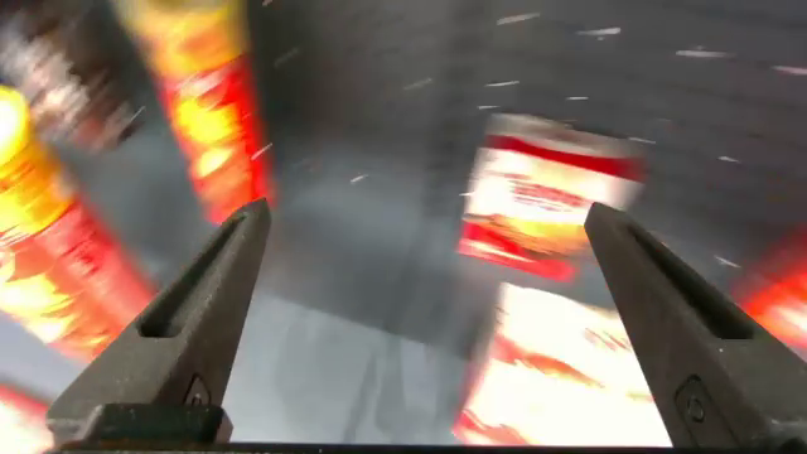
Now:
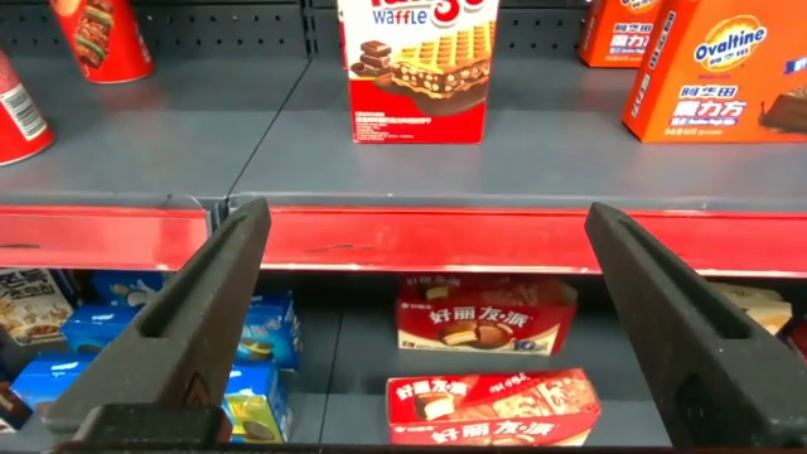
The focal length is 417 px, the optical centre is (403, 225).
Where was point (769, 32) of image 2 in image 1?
out of view
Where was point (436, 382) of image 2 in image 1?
out of view
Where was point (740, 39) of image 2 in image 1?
out of view
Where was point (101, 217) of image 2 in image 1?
out of view
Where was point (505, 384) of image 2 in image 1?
out of view
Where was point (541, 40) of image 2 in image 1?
hidden
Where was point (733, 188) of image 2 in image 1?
out of view
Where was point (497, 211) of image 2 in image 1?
out of view
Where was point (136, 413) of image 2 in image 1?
on the gripper
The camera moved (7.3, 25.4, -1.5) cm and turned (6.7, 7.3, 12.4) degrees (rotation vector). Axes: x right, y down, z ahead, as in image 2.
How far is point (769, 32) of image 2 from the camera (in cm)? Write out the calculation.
Same point in image 1: out of view, so can't triangulate
Depth by eye ≈ 26.6 cm
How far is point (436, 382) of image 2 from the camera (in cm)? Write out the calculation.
Same point in image 1: out of view, so can't triangulate
Depth by eye ≈ 48.6 cm
